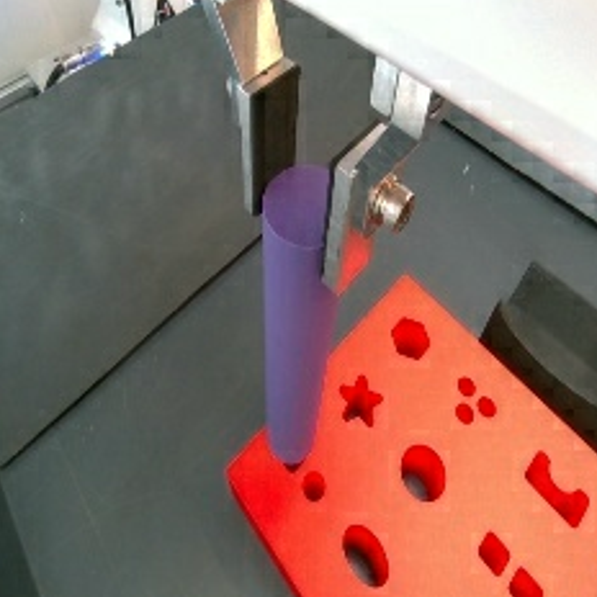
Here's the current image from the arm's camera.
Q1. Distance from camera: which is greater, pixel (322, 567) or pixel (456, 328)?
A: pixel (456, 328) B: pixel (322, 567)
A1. A

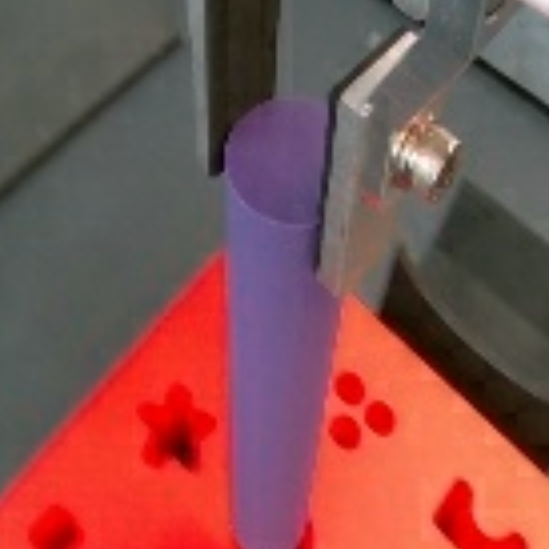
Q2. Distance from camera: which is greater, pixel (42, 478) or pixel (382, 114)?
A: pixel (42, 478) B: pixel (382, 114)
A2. A

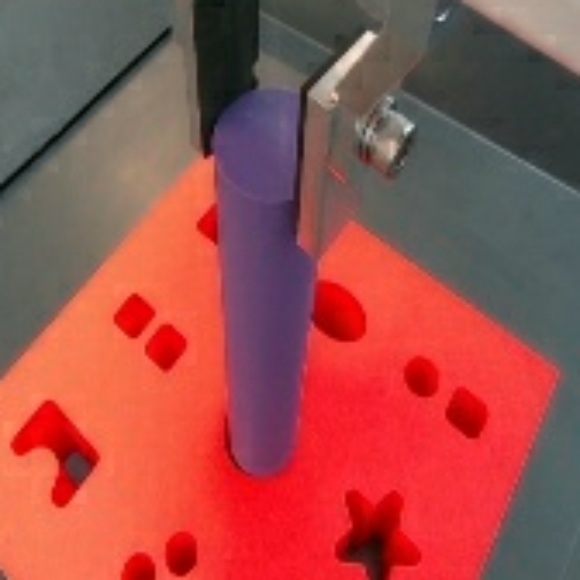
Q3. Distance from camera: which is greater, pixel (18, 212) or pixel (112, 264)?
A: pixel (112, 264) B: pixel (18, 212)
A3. B

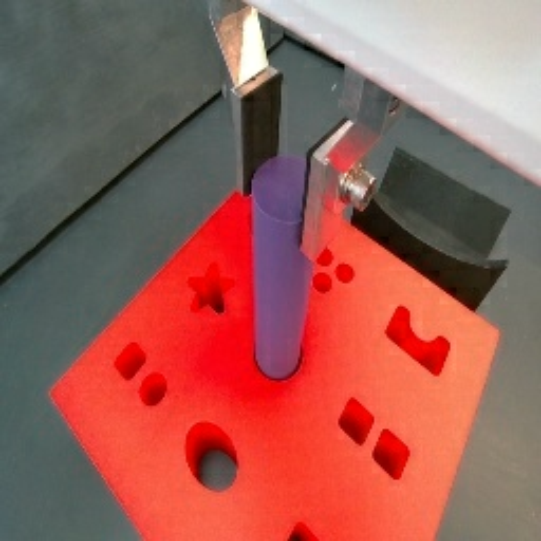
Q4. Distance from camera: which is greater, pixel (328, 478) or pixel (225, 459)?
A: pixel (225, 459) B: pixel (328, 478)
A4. A

